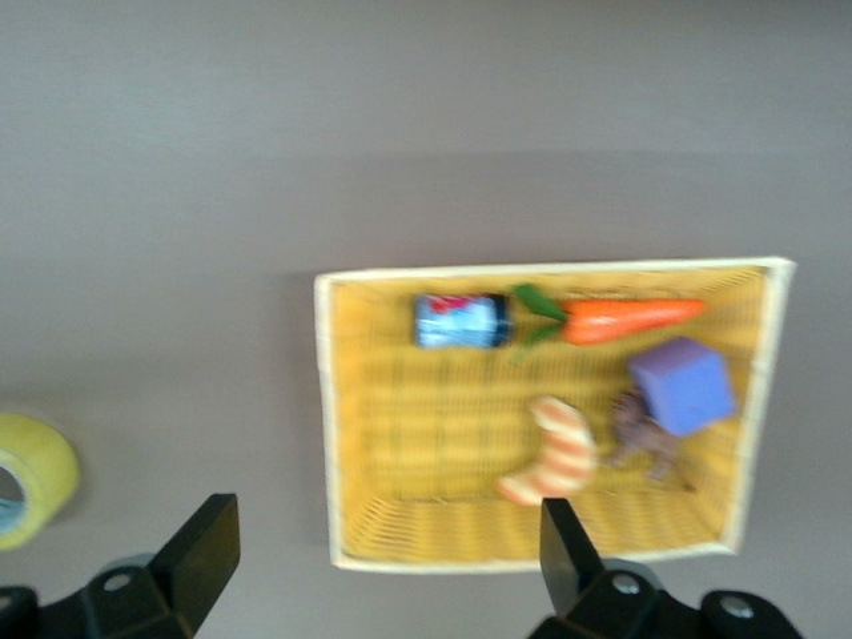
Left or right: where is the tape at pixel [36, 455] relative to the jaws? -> Left
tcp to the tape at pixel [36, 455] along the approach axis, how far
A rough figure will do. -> 28cm
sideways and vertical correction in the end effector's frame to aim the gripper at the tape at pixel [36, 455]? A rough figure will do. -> Left 33cm and down 9cm
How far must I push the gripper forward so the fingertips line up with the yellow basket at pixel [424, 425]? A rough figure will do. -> 34cm
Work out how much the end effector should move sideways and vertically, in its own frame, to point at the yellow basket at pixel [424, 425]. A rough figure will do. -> Right 1cm and down 8cm
